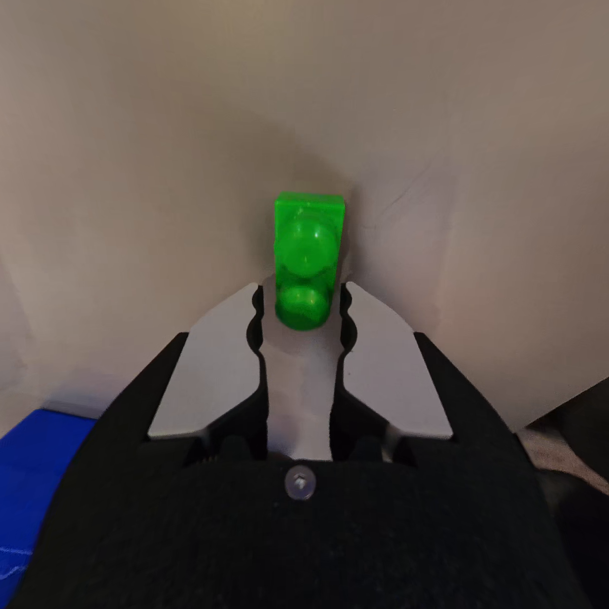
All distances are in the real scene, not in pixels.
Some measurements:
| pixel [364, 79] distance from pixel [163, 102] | 8.4 centimetres |
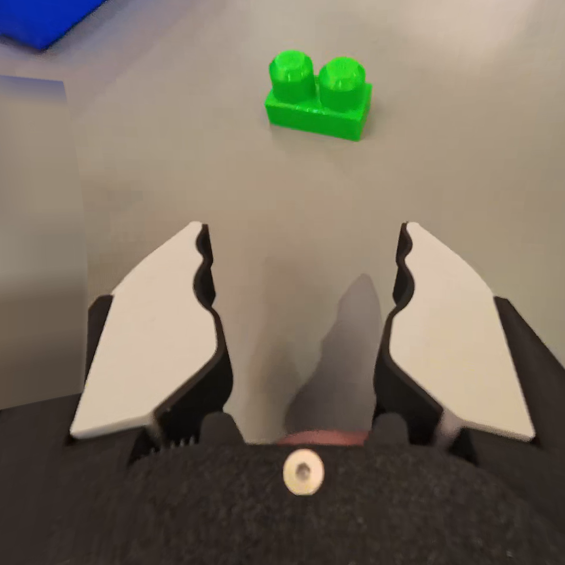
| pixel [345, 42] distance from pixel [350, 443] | 26.9 centimetres |
